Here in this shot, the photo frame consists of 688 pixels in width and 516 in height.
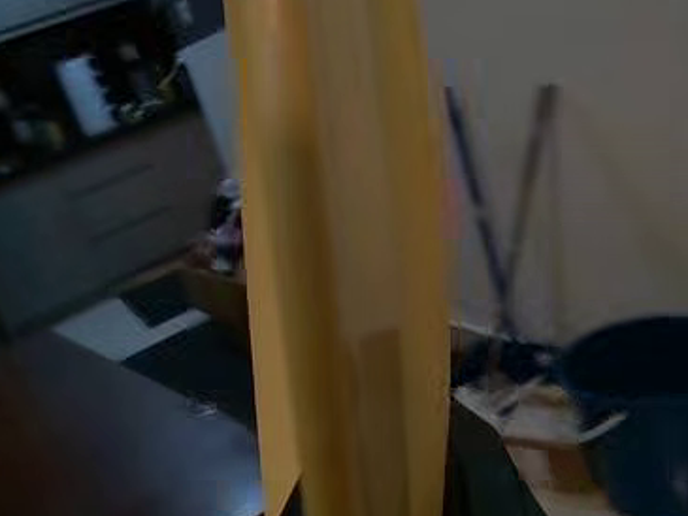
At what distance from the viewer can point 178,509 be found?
0.489m

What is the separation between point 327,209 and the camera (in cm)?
7.1

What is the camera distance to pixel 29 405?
0.780m

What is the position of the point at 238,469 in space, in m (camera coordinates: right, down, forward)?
(-0.072, 0.145, 0.511)

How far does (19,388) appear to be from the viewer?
824 millimetres

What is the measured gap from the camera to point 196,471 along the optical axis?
52.7 cm

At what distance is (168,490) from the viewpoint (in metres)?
0.517

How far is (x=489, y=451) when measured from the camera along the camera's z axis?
8.6 cm

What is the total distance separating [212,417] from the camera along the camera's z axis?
61.4 centimetres

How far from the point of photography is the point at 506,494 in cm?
7.9
